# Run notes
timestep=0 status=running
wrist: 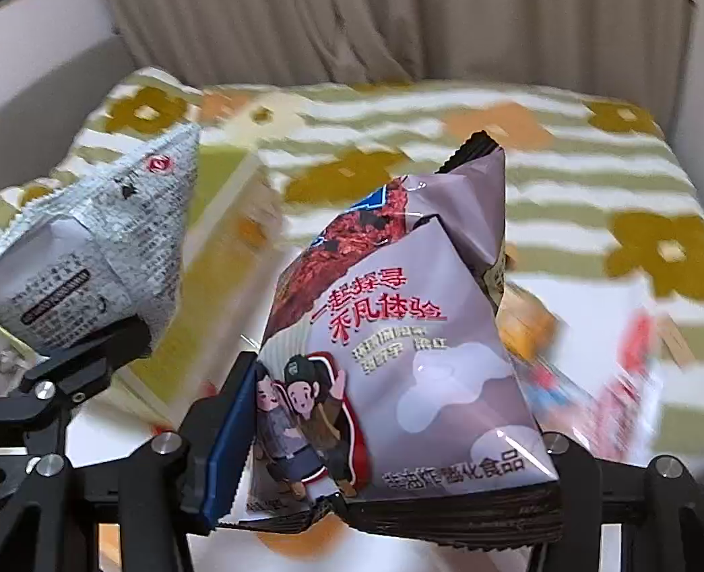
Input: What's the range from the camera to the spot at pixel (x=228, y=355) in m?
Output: 0.425 m
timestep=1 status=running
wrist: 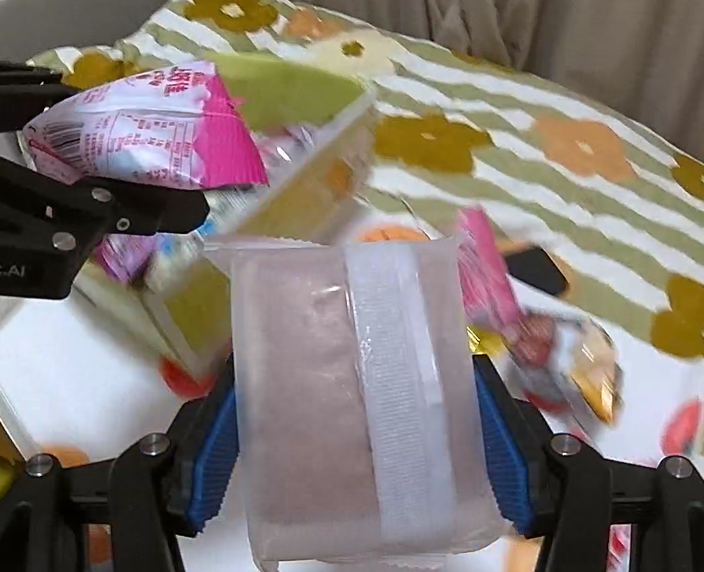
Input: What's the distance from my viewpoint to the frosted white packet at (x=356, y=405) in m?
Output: 0.088 m
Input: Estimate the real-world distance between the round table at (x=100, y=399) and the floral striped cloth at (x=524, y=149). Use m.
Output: 0.905 m
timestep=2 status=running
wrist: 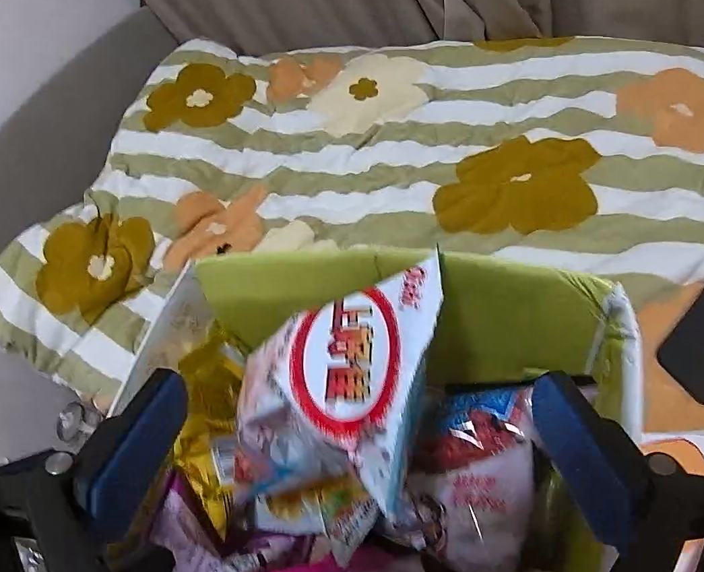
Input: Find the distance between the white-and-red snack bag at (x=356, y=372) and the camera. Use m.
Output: 0.153 m
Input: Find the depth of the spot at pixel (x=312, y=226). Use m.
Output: 0.704 m
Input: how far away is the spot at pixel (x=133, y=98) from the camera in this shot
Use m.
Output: 1.032 m
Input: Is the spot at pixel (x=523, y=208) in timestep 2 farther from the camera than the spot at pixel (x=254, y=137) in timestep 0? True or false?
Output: false
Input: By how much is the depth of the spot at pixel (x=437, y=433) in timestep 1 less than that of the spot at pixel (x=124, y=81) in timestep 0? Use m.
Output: 1.191 m
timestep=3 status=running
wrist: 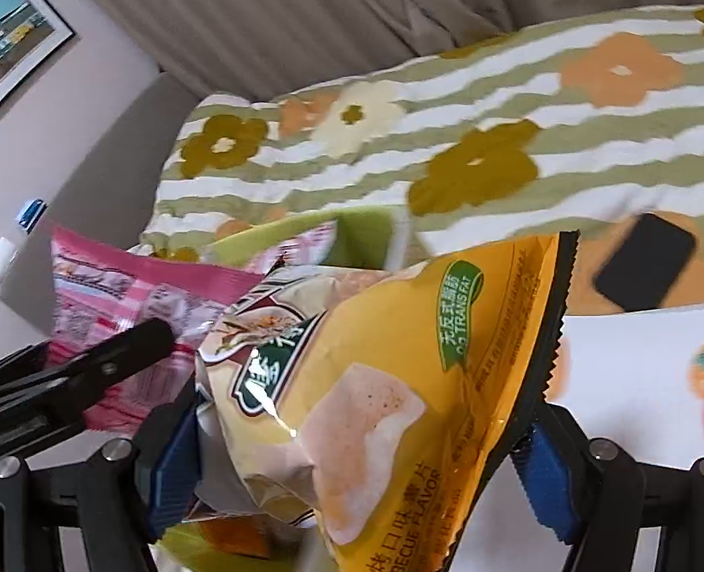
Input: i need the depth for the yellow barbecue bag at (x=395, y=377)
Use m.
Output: 0.085 m
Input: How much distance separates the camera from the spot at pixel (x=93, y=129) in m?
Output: 1.199 m
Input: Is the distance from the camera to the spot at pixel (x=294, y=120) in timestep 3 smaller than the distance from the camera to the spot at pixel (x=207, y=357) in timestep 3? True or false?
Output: false
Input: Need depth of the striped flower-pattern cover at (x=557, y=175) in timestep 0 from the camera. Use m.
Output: 0.815 m
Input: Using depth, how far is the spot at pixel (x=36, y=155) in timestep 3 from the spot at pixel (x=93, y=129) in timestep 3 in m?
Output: 0.243 m
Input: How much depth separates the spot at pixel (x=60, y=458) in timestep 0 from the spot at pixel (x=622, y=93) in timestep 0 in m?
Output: 0.994 m
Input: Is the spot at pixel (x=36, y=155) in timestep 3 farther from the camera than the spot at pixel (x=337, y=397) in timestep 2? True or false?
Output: true
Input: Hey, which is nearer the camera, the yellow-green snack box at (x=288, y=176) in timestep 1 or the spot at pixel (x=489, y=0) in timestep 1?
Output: the yellow-green snack box at (x=288, y=176) in timestep 1
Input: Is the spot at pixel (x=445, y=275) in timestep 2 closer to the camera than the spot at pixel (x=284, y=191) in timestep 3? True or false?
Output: true
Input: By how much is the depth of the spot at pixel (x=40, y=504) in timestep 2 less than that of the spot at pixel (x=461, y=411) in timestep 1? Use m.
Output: 0.037 m
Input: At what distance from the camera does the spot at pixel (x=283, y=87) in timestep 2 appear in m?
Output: 0.982 m
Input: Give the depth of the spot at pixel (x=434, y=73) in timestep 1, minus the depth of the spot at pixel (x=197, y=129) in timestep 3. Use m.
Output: -0.228 m
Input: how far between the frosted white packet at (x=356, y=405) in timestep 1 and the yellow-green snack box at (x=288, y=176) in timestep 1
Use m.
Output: 0.236 m
